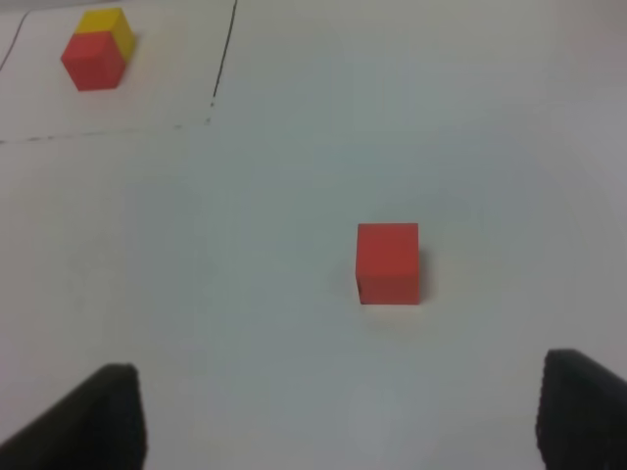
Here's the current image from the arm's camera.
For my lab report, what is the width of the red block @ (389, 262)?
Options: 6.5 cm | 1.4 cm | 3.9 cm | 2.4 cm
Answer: 3.9 cm
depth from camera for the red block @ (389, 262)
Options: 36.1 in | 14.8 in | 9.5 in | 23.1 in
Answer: 14.8 in
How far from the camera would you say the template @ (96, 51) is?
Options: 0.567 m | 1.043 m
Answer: 0.567 m
